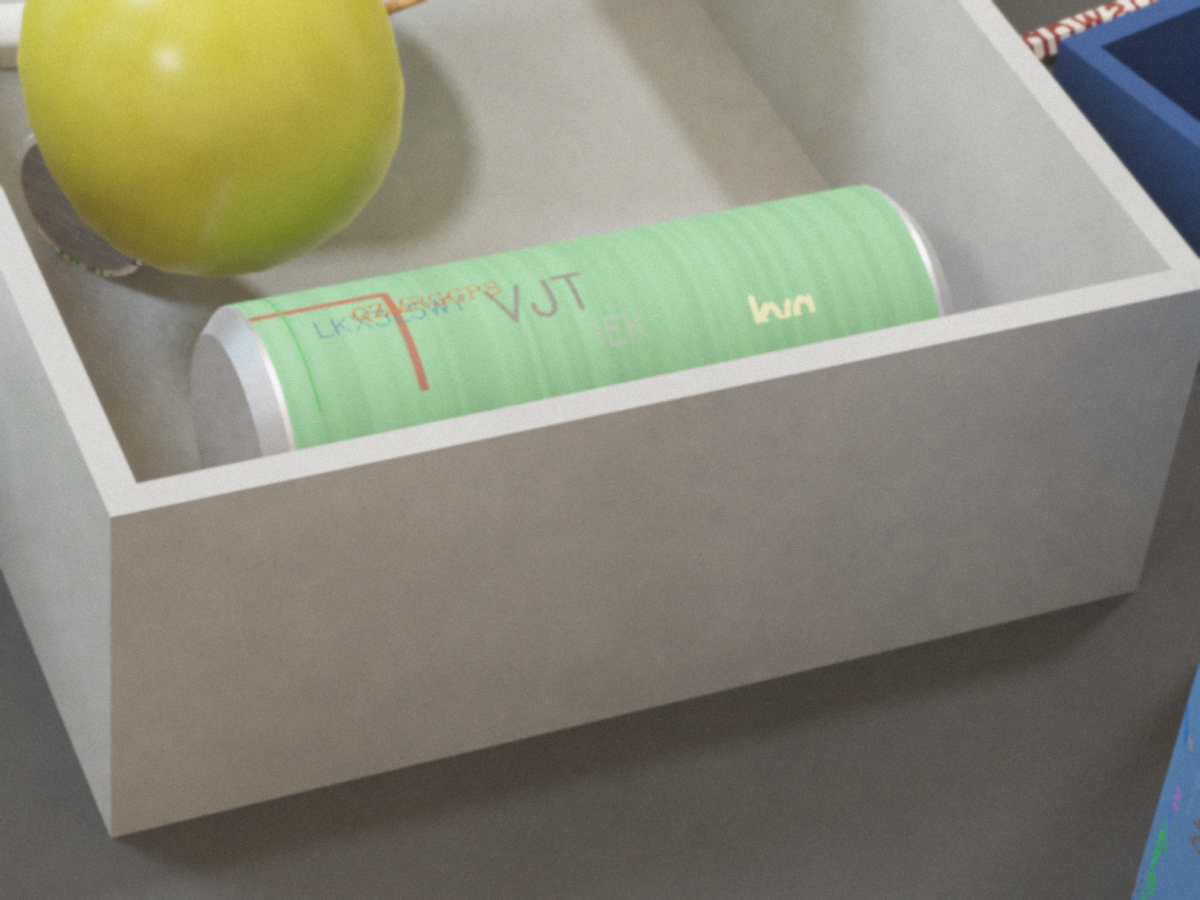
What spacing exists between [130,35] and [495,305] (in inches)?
3.12

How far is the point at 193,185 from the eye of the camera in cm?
63.1

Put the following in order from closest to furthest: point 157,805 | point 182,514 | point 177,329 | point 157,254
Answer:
1. point 182,514
2. point 157,805
3. point 157,254
4. point 177,329

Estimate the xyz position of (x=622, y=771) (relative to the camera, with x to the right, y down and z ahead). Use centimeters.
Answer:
(0.4, 5.6, 62.8)

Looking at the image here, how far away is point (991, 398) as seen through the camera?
0.62 metres

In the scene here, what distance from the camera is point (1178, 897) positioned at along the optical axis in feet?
1.84

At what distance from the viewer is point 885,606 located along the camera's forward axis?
2.125 feet

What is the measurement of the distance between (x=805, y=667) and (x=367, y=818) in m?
0.09

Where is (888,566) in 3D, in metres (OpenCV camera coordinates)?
(0.052, 0.021, 0.640)

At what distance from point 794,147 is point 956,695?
0.16 meters

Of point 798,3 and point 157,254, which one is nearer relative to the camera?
point 157,254

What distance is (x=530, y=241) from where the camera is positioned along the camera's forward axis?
0.73 metres

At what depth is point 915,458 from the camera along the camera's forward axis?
623 millimetres

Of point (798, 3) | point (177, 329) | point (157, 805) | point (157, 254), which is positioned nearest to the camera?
point (157, 805)

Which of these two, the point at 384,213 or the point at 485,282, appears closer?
the point at 485,282

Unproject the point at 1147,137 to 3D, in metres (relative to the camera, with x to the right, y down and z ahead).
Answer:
(0.111, -0.064, 0.728)

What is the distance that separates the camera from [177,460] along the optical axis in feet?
2.21

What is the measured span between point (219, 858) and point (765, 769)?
0.322 feet

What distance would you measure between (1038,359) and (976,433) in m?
0.02

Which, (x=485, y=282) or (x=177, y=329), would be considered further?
(x=177, y=329)

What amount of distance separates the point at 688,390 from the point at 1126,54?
197 mm

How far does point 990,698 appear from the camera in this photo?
0.65m

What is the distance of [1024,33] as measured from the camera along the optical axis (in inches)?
31.73
